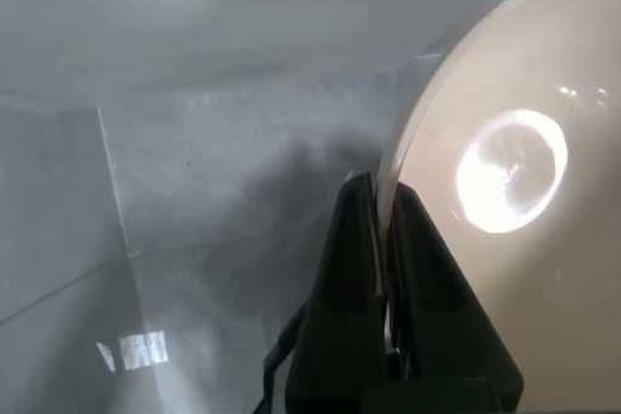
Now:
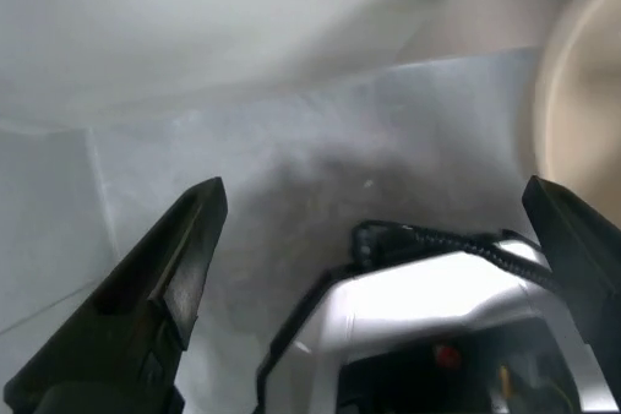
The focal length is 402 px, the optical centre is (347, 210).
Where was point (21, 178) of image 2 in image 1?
[29, 157]
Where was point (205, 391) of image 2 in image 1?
[210, 377]
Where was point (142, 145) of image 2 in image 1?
[153, 125]
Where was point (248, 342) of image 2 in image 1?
[254, 329]
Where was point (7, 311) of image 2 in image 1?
[15, 295]
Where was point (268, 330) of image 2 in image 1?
[275, 318]
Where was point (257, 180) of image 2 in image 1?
[270, 167]
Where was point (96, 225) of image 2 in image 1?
[104, 206]
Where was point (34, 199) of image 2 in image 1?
[42, 178]
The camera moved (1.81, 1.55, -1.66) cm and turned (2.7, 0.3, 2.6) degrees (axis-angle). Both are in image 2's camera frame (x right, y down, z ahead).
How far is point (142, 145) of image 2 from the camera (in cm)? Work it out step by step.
In image 1: (153, 125)
Lens distortion: small
Without the rotation = (153, 125) rotated by (-2.7, -0.3, -2.6) degrees = (149, 153)
Disparity in y = 153 - 145 = 8 px, too small to triangulate
Depth ~ 58.9 cm
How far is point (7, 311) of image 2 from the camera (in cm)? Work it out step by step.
In image 1: (15, 295)
Lens distortion: small
Without the rotation = (15, 295) rotated by (-2.7, -0.3, -2.6) degrees = (12, 331)
Disparity in y = 331 - 311 = 20 px
Pixels from centre = 331 - 210 = 121 px
Depth = (focal length * move down - pixels from centre * move ahead) / disparity = (402 * 1.55 - 121 * (-1.66)) / 20 = (623.1 - (-200.86)) / 20 = 823.96 / 20 = 41.2 cm
